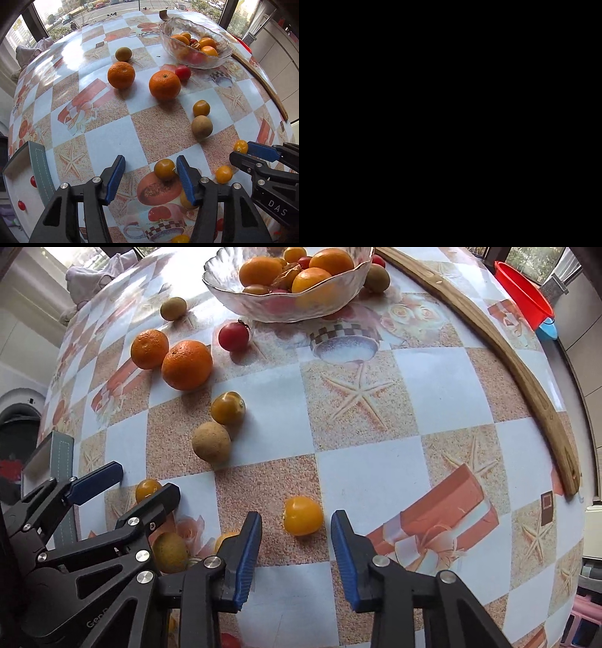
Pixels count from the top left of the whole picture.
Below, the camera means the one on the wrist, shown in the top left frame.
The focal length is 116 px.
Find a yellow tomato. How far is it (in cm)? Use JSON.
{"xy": [165, 169], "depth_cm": 10.5}
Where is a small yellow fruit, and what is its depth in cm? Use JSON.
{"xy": [240, 146], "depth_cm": 11.3}
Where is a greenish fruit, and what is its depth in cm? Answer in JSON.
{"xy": [123, 54], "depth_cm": 15.0}
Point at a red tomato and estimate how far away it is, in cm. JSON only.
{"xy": [182, 72], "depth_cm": 13.9}
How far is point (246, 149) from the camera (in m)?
0.109
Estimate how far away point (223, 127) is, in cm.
13.5
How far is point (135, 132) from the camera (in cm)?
13.3
